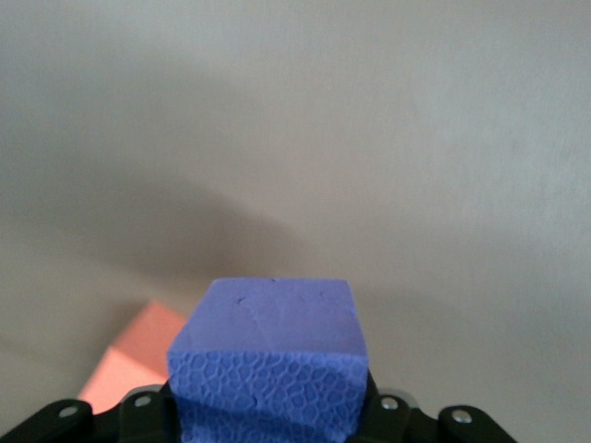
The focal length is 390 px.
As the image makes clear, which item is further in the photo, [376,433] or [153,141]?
[153,141]

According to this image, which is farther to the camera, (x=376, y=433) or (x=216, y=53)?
(x=216, y=53)

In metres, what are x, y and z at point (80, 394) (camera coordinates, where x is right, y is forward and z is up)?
(-0.179, 0.316, -0.144)

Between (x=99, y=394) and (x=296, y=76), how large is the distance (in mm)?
234

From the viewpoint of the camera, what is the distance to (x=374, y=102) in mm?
237

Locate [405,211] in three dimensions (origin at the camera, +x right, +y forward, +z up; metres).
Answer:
(0.072, 0.254, 0.007)

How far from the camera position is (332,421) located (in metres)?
0.114

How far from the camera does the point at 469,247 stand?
25.7 cm

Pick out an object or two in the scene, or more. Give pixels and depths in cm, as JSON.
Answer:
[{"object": "purple block", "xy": [268, 372], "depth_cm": 11.2}, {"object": "orange block", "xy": [129, 362], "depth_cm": 23.5}]

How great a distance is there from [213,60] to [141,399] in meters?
0.196

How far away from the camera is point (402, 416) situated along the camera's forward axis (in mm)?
106

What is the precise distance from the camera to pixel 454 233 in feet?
0.837

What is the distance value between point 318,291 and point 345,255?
113 millimetres

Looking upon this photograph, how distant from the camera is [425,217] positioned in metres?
0.254

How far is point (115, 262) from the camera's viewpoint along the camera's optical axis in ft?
0.921

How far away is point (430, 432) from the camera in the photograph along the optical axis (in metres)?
0.105

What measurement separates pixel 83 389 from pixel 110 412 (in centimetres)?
24.6

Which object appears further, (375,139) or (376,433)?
(375,139)
